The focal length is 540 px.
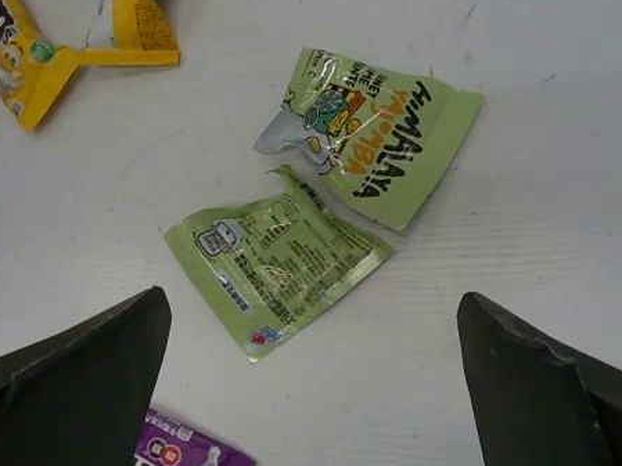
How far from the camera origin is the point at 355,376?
0.29 meters

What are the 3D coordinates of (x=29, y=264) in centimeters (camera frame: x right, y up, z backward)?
(-18.9, -2.2, -37.1)

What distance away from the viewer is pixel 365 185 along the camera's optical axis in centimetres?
30.2

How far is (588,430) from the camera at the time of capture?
0.07 metres

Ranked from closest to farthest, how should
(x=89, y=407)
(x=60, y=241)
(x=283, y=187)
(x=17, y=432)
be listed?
1. (x=17, y=432)
2. (x=89, y=407)
3. (x=283, y=187)
4. (x=60, y=241)

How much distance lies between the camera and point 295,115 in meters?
0.31

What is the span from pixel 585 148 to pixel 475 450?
16.5 cm

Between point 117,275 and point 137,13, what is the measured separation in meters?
0.17

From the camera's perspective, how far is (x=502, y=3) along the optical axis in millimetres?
303

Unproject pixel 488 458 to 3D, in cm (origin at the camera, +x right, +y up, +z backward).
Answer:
(4.1, -5.2, -12.1)

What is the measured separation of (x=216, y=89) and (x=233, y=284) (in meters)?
0.13

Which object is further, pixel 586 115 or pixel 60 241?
pixel 60 241

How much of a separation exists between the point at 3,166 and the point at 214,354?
0.21 m

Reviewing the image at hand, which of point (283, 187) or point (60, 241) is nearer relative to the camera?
point (283, 187)

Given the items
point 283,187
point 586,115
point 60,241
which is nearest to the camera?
point 586,115

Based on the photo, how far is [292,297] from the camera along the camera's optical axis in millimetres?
301

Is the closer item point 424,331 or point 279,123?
point 424,331

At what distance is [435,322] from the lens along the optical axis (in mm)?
283

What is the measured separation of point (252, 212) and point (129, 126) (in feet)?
0.40

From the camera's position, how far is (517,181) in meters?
0.28

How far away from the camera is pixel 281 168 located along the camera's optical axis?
0.31 meters

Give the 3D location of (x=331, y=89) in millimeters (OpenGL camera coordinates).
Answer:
(12, 82, -310)

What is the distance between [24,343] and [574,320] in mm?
335
